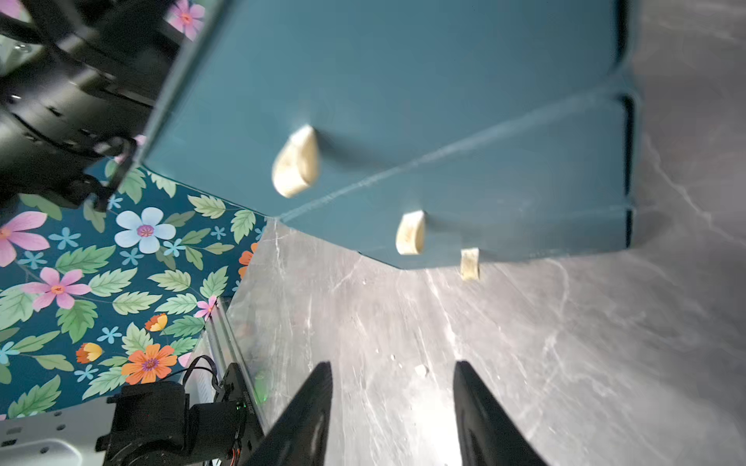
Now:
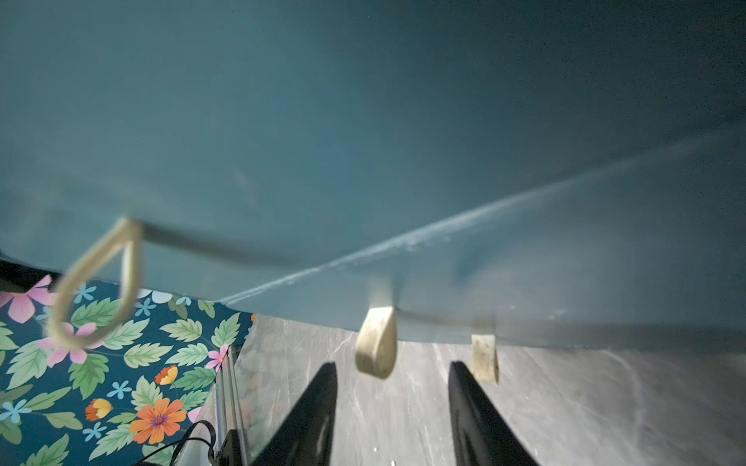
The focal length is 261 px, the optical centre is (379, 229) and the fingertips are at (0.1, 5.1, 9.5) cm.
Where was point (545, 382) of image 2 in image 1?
[508, 284]
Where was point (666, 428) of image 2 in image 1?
[580, 299]
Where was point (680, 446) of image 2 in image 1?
[586, 308]
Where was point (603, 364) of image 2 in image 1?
[546, 267]
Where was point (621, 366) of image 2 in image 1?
[557, 268]
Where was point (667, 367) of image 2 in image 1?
[585, 265]
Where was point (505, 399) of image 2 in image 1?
[480, 299]
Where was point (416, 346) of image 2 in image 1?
[411, 273]
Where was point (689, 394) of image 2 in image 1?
[595, 278]
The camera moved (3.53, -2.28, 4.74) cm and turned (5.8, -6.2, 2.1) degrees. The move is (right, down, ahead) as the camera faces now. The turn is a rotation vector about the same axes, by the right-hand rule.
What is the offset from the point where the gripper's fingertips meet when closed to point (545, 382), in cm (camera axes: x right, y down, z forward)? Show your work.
Same point in image 1: (508, 284)
Lens distortion: small
Without the rotation = (508, 284) rotated by (-5.8, 6.2, -2.1) degrees = (552, 311)
Parallax in y = 311 - 382 = -71 px
Pixels from centre = 311 - 229 = 82 px
Depth = (focal length * move down - pixels from centre * move ahead) / parallax = (261 * (-2.28) - 82 * 4.74) / (-71) = (-595.08 - 388.68) / (-71) = -983.76 / (-71) = 13.9 cm
Right of the camera ≈ 8.8 cm
Down from the camera ≈ 7.6 cm
From the fingertips = (right, down, depth) - fingertips = (8.8, 7.6, 13.9) - (0.1, 5.1, 9.5) = (8.7, 2.5, 4.4) cm
Is that point where the fingertips would close? no
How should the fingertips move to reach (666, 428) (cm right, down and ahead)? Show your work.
Same point in image 1: (580, 299)
Lens distortion: small
Without the rotation = (580, 299) rotated by (-5.8, 6.2, -2.1) degrees = (641, 328)
Parallax in y = 328 - 428 = -100 px
Pixels from centre = 328 - 229 = 99 px
Depth = (focal length * move down - pixels from centre * move ahead) / parallax = (261 * (-2.28) - 99 * 4.74) / (-100) = (-595.08 - 469.26) / (-100) = -1064.34 / (-100) = 10.6 cm
Right of the camera ≈ 11.6 cm
Down from the camera ≈ 7.6 cm
From the fingertips = (right, down, depth) - fingertips = (11.6, 7.6, 10.6) - (0.1, 5.1, 9.5) = (11.5, 2.5, 1.1) cm
Is that point where the fingertips would close? no
